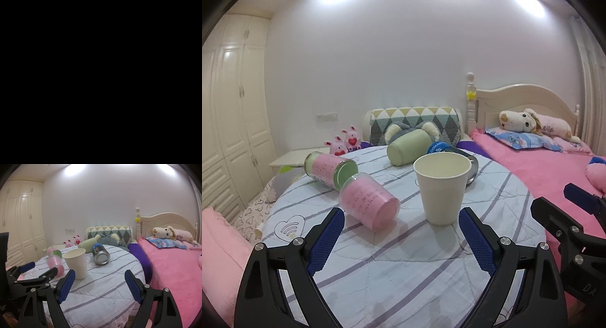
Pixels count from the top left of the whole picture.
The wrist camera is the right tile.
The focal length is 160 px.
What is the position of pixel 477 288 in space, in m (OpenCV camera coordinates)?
(0.077, 0.125, 0.106)

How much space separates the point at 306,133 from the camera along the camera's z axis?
139.9cm

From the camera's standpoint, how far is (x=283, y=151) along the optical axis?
59.76 inches

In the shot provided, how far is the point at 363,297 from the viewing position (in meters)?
0.11

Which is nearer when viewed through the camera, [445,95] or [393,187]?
[393,187]

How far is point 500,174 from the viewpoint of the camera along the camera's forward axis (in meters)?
0.31

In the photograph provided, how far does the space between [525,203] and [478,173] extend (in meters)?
0.14

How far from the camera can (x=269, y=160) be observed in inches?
56.19

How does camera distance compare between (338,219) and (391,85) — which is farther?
(391,85)

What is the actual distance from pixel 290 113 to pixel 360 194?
1.71m

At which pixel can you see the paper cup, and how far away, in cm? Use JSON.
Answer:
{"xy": [441, 188], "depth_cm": 16.8}

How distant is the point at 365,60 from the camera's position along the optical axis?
1.06 metres

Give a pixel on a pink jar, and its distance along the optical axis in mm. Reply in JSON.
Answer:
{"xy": [368, 203], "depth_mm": 185}

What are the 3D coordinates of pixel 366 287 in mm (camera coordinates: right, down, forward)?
(-36, 126, 121)

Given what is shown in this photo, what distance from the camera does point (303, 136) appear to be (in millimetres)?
1417

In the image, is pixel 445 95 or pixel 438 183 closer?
pixel 438 183

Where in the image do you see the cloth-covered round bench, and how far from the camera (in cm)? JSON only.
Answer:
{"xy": [404, 265], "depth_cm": 14.9}

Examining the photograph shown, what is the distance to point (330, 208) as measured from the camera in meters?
0.25

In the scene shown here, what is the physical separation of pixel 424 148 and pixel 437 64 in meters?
1.02

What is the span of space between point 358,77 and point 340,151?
78.1 cm

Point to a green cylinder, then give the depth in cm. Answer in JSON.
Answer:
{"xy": [409, 149], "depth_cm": 37.5}
